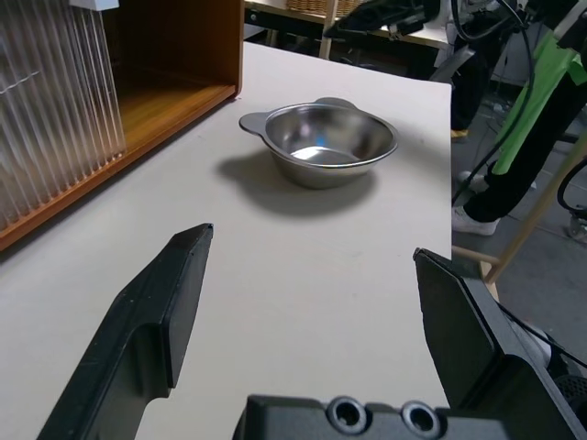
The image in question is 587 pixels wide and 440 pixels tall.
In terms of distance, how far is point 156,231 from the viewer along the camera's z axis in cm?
26.8

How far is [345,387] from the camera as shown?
193 millimetres

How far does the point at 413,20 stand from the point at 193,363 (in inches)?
14.85

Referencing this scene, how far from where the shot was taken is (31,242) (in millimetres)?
245

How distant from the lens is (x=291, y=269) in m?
0.255

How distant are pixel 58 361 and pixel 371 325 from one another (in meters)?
0.177

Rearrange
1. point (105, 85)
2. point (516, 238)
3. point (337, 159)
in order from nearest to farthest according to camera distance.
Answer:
1. point (105, 85)
2. point (337, 159)
3. point (516, 238)

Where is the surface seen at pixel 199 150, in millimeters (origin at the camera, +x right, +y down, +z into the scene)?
(-93, -70, 357)

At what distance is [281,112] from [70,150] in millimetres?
183

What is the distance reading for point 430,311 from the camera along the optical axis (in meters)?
0.100

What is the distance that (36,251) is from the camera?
240 mm

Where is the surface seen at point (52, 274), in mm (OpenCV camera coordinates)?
(-154, 34, 228)

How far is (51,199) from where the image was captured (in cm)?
24.7

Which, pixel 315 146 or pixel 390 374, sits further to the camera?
pixel 315 146

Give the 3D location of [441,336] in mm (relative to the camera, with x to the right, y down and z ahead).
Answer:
(38, 30, 92)

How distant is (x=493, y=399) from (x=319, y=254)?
0.196 meters

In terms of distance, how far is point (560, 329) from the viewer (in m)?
1.109

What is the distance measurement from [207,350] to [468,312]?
6.27 inches

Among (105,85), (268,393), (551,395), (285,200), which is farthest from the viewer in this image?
(285,200)

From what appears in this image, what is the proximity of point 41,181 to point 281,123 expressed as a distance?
0.204 m

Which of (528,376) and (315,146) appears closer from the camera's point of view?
(528,376)

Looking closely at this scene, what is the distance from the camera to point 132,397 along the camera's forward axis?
0.067 metres

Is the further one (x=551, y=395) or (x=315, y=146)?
(x=315, y=146)
